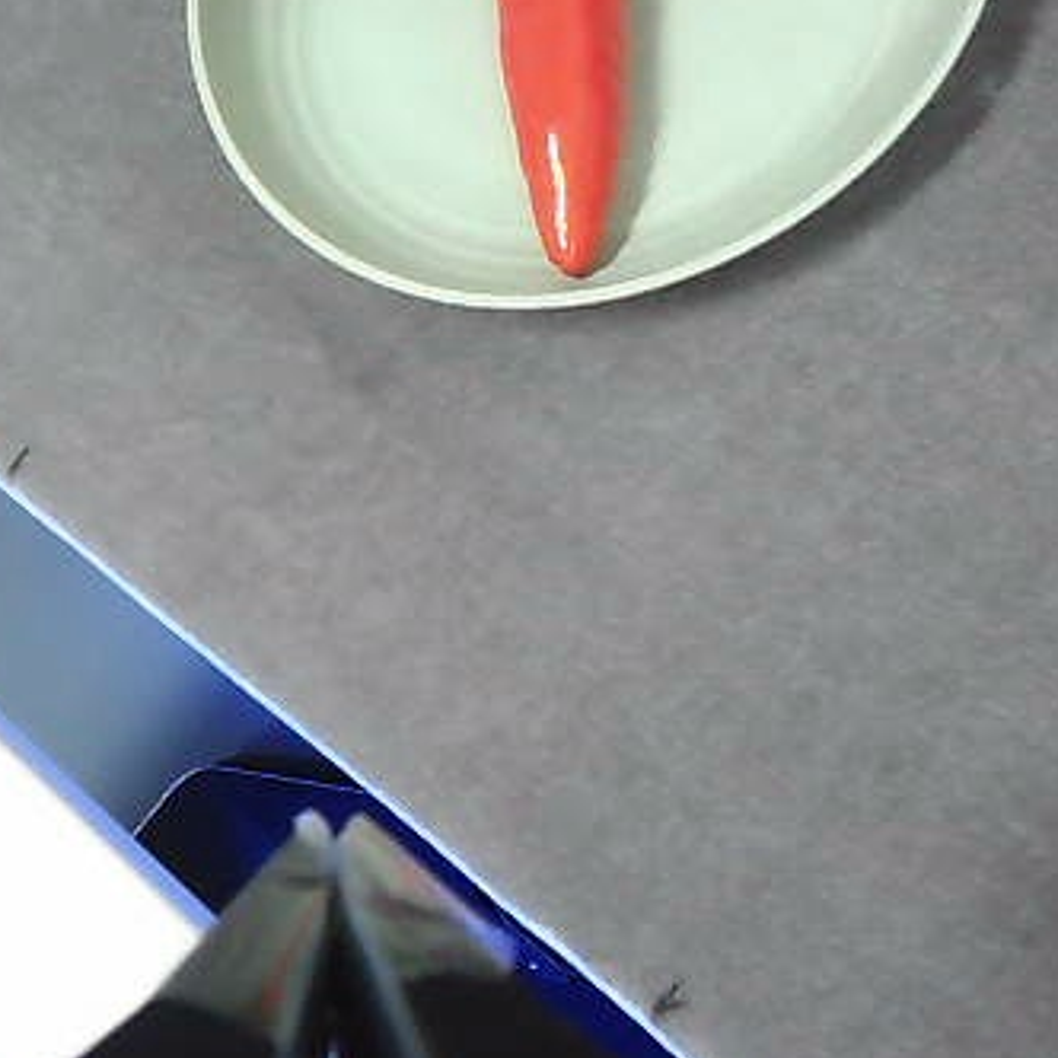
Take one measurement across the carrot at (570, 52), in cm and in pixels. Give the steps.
Physical size ≈ 3.0 cm
Opposite edges: (501, 52), (626, 52)
Size in pixels = 626 - 501 = 125 px
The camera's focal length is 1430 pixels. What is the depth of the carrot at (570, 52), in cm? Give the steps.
Distance from the camera = focal length · physical size / size in pixels = 1430 · 3.0 / 125 = 34.3 cm
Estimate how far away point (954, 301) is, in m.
0.33
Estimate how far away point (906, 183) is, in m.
0.34
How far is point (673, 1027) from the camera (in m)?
0.31
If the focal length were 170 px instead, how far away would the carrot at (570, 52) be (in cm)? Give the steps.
Distance from the camera = focal length · physical size / size in pixels = 170 · 3.0 / 125 = 4.1 cm
